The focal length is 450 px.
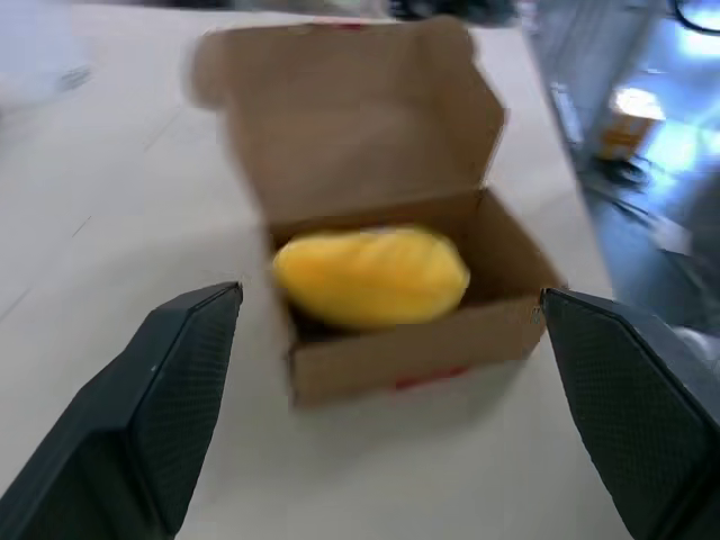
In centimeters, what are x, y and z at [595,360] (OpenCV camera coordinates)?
(4.2, 1.6, 7.9)

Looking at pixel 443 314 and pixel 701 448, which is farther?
pixel 443 314

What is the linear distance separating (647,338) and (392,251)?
18.1cm

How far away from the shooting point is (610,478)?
74mm

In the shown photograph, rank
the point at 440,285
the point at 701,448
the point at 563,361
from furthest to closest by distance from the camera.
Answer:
1. the point at 440,285
2. the point at 563,361
3. the point at 701,448

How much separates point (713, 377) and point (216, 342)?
0.263 feet

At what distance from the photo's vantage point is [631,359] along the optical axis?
69mm

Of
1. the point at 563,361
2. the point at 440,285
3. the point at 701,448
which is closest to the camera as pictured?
the point at 701,448

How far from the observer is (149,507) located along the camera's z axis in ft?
0.204

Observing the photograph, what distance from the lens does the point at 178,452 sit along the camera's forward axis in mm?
68

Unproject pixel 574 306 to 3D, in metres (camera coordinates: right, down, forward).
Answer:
(0.043, 0.007, 0.089)

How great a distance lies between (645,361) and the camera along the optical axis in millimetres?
66

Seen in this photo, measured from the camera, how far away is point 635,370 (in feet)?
0.224

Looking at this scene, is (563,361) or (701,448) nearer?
(701,448)

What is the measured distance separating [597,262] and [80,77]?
603 mm

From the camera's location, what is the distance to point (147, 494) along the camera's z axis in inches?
2.39

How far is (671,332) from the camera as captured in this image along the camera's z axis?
7.0cm

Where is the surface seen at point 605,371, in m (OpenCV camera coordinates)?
(0.042, 0.017, 0.076)

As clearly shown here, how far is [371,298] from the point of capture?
0.241 metres

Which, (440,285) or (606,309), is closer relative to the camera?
(606,309)

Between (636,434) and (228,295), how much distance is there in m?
0.078

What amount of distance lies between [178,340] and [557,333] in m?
0.076

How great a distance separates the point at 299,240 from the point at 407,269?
0.215 ft
